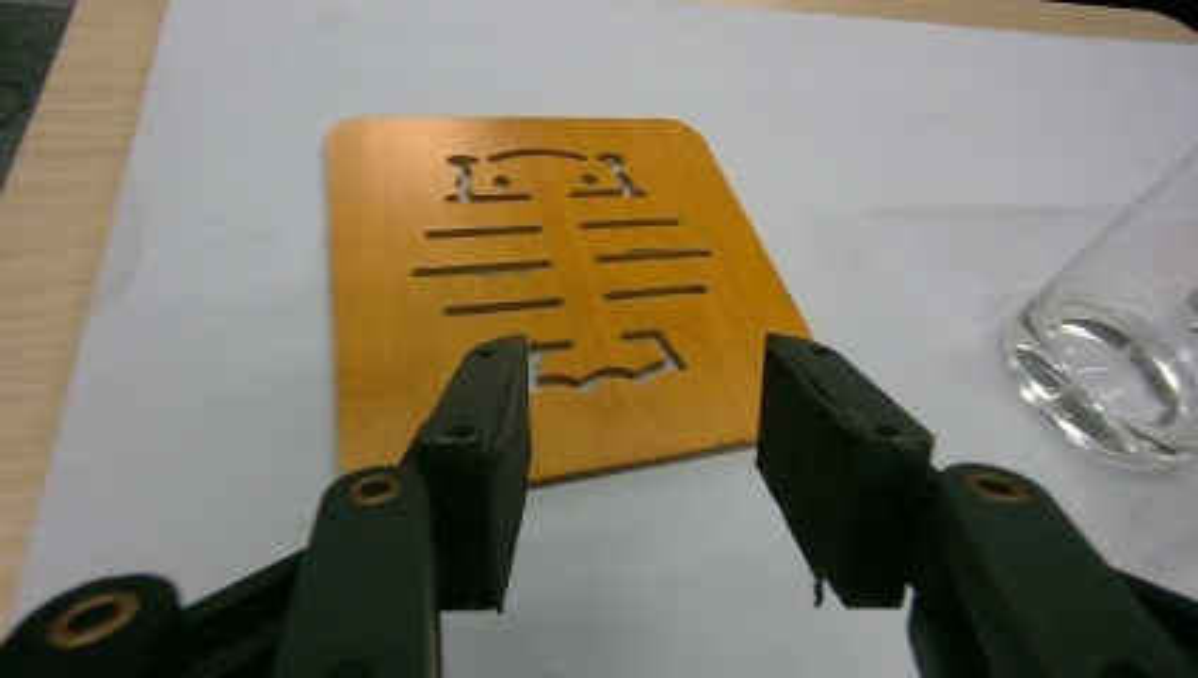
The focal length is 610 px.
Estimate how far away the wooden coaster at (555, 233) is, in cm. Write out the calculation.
Actual span ≈ 13.9 cm
Opposite edges: (334, 299), (789, 299)
Apparent span = 789 − 334 = 455 px
Distance = focal length × actual span / apparent span = 610 × 13.9 / 455 = 18.6 cm
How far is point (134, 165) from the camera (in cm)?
18.6
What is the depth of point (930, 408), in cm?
19.0
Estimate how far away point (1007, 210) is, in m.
0.265
